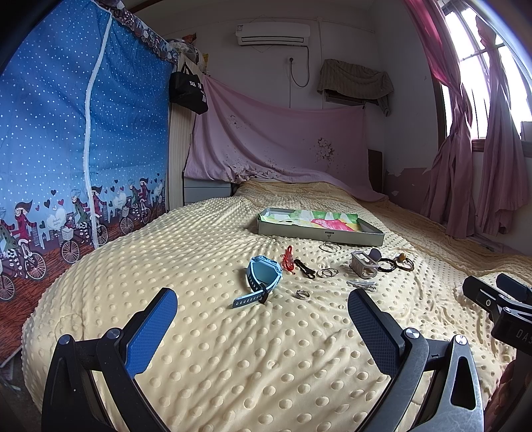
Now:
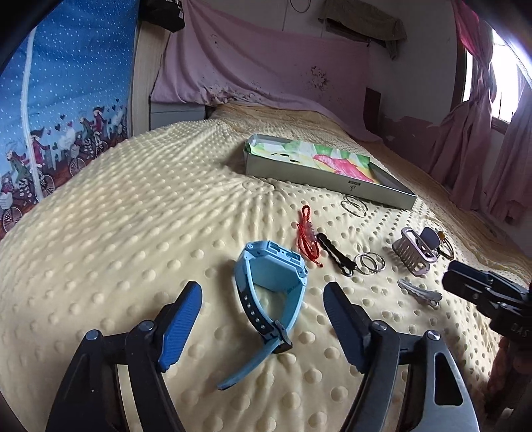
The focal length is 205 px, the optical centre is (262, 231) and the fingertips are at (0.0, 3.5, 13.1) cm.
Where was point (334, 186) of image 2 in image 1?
[317, 237]
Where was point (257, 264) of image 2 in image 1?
[255, 265]
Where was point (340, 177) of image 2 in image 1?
[321, 230]
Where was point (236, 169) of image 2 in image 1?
[252, 231]
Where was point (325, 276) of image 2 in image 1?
[295, 277]
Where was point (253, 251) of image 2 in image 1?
[254, 259]
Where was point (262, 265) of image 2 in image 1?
[258, 265]
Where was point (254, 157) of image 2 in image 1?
[262, 222]
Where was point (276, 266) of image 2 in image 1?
[264, 265]
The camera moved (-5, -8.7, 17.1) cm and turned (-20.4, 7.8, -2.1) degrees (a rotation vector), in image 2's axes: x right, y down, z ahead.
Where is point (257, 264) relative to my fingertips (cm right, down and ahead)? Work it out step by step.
Match in image 1: (255, 265)
Lens distortion: small
Corrected for the turn = (255, 265) rotated by (20.4, -7.8, 2.1) degrees = (226, 190)
Parallax in y = 190 - 264 = -74 px
Pixels from centre = 190 - 231 = -41 px
Depth = (focal length * move down - pixels from centre * move ahead) / parallax = (205 * (-8.7) - (-41) * 17.1) / (-74) = (-1783.5 - (-701.1)) / (-74) = -1082.4 / (-74) = 14.6 cm
Right of the camera = (x - centre x) * depth / focal length = (257 - 262) * 14.6 / 205 = -0.4 cm
Down from the camera = (y - centre y) * depth / focal length = (264 - 231) * 14.6 / 205 = 2.4 cm
Offset = (right, down, depth) - fingertips = (-0.4, 2.4, 14.6) - (0.0, 3.5, 13.1) = (-0.4, -1.1, 1.5) cm
Between the fingers? no
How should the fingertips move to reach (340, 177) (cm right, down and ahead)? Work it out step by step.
Match in image 1: (321, 230)
Lens distortion: too large to triangulate
Estimated depth ≈ 30.7 cm
Right of the camera ≈ 12.6 cm
Down from the camera ≈ -8.7 cm
Offset = (right, down, depth) - fingertips = (12.6, -8.7, 30.7) - (0.0, 3.5, 13.1) = (12.6, -12.2, 17.6) cm
Between the fingers? no
